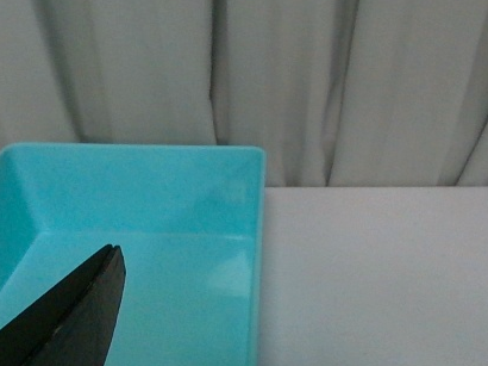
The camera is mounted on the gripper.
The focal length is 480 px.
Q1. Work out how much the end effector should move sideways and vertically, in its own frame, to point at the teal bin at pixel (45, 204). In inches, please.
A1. left 8.8 inches, down 8.4 inches

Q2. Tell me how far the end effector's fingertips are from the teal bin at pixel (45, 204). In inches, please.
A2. 17.0 inches

